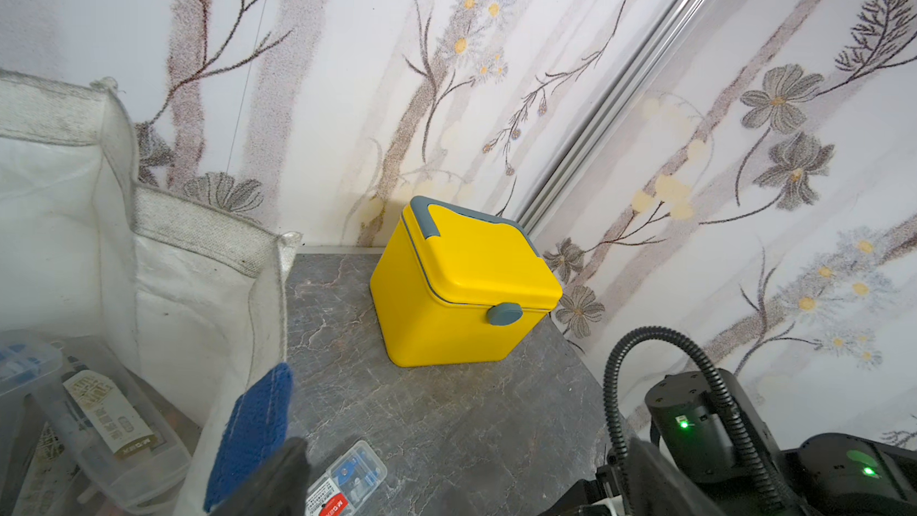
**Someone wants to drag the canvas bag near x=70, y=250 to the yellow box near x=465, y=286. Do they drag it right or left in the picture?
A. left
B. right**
B

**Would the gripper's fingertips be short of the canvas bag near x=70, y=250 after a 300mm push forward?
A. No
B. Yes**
A

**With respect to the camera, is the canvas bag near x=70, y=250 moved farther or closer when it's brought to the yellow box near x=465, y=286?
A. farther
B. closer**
A

